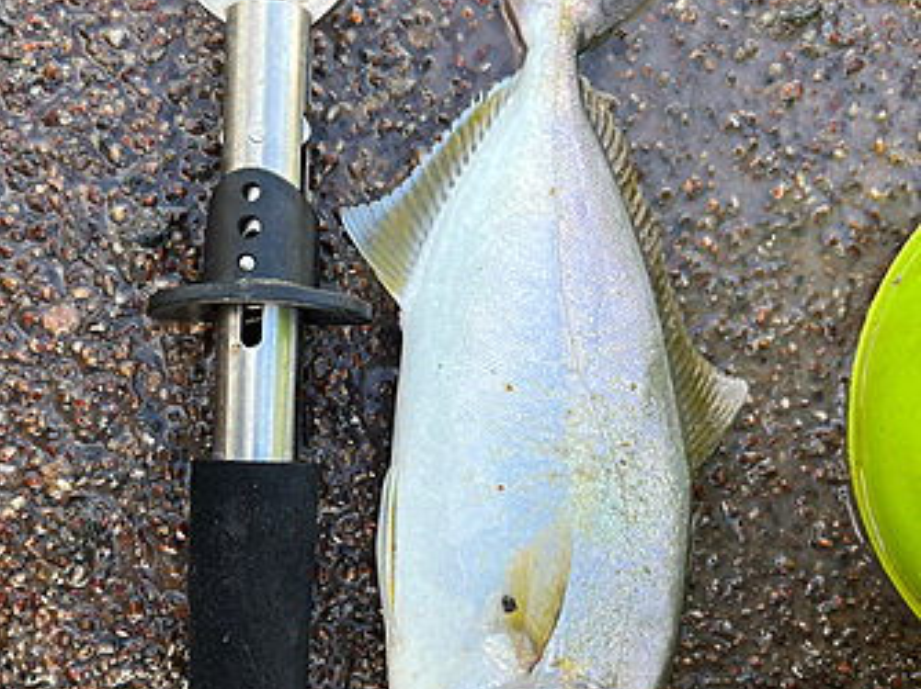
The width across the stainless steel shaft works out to 0.017 m.
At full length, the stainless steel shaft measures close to 0.105 m.
